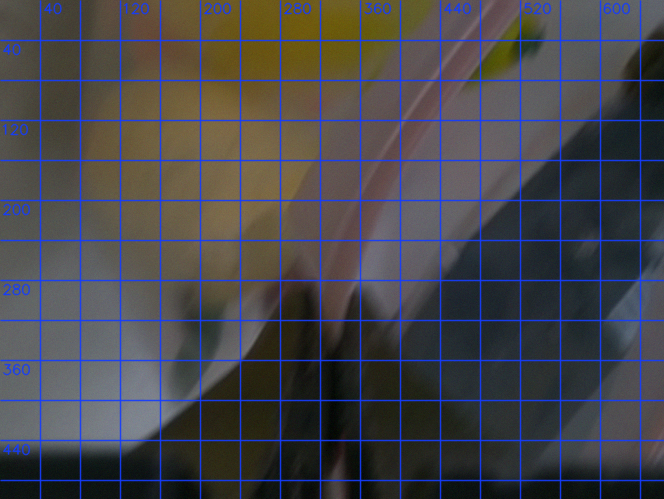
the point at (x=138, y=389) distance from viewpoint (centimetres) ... 40
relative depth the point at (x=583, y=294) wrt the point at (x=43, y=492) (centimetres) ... 47
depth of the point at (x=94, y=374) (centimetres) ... 39
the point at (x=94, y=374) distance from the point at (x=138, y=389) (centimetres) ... 2
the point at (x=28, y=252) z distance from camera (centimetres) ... 37
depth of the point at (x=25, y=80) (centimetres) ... 36
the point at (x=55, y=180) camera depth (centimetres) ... 37
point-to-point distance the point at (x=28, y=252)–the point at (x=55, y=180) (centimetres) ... 3
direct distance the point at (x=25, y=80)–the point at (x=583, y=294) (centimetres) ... 33
